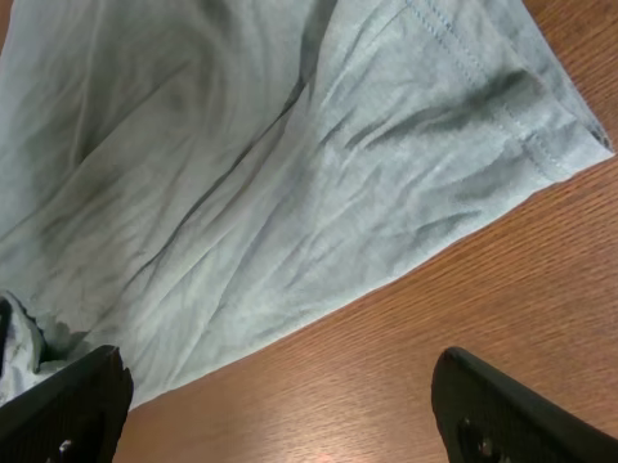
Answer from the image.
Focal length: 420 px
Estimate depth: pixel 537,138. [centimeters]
approximately 18.3 cm
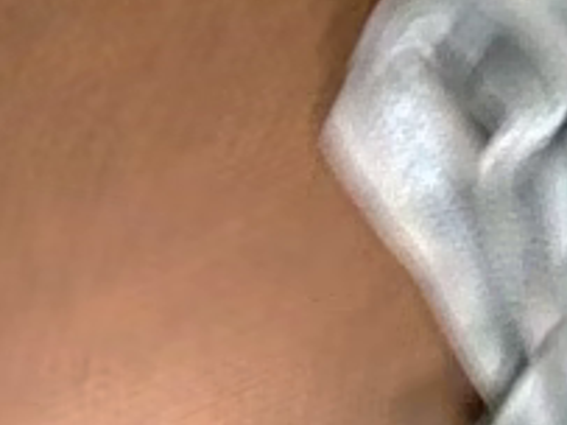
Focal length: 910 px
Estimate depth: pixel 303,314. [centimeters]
approximately 21.9 cm
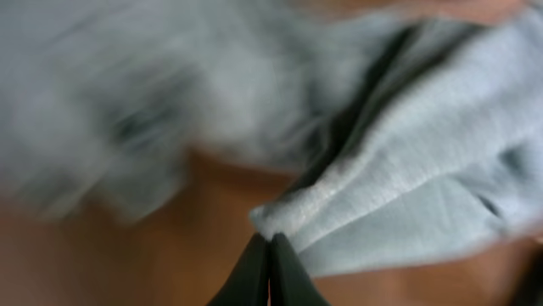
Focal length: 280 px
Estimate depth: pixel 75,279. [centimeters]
approximately 32.1 cm
